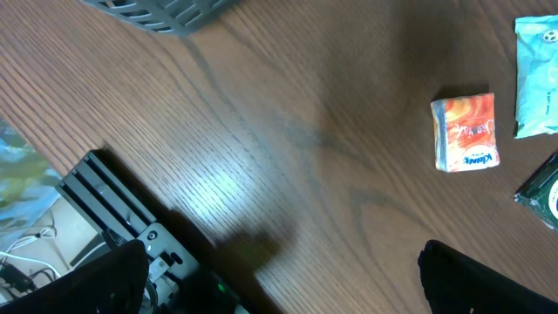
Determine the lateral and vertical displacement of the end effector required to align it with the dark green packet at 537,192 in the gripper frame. right 0.263 metres / down 0.086 metres
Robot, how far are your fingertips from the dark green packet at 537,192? 0.326 metres
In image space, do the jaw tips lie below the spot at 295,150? yes
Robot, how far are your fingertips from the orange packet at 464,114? 0.259 metres
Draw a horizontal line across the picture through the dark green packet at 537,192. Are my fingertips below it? yes
